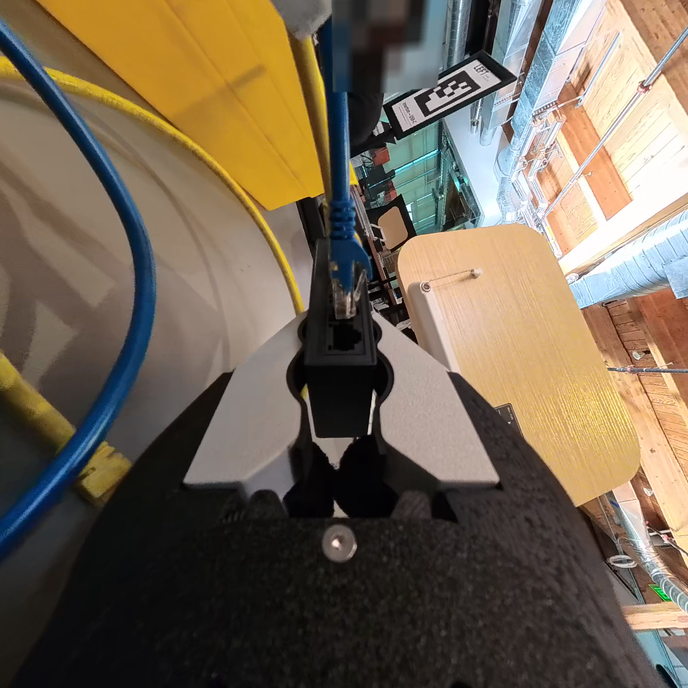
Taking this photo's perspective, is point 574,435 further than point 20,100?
Yes

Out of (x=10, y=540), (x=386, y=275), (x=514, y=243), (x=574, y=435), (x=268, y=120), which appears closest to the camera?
(x=10, y=540)

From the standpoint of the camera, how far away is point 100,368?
0.106 metres

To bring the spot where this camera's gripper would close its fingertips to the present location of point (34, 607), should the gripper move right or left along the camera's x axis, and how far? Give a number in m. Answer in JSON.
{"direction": "left", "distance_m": 0.078}

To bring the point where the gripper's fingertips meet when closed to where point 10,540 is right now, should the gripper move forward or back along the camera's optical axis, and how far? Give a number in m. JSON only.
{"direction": "back", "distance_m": 0.091}

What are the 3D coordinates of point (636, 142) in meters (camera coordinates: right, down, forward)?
(3.010, -2.078, 2.970)

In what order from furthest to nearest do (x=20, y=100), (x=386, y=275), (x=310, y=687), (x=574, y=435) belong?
(x=386, y=275) > (x=574, y=435) > (x=20, y=100) > (x=310, y=687)

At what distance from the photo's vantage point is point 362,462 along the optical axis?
8.8 centimetres

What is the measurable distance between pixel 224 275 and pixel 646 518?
7.006m

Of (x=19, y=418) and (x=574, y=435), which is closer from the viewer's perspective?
(x=19, y=418)

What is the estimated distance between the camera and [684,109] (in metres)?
2.198

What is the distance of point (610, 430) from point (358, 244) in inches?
16.53

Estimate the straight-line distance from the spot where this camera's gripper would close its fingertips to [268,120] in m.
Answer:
0.168

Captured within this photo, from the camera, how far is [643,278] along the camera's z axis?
2.356 meters

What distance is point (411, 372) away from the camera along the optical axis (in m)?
0.094

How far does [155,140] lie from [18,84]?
0.240ft

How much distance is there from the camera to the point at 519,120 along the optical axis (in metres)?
3.700

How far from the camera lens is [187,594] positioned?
0.144ft

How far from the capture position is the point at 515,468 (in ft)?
0.215

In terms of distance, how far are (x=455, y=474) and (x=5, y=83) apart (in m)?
0.202

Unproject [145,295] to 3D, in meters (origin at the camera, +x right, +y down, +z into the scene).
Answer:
(-0.061, -0.015, 0.089)

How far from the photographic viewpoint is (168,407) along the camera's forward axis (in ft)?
0.419

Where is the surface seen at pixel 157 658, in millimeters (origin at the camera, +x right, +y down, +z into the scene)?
(-25, 42, 38)

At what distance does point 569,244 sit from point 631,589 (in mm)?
5870

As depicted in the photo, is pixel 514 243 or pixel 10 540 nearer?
pixel 10 540

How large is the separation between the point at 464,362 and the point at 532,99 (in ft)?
15.003

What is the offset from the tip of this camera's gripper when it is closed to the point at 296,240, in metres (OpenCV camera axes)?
(-0.064, -0.126, 0.241)
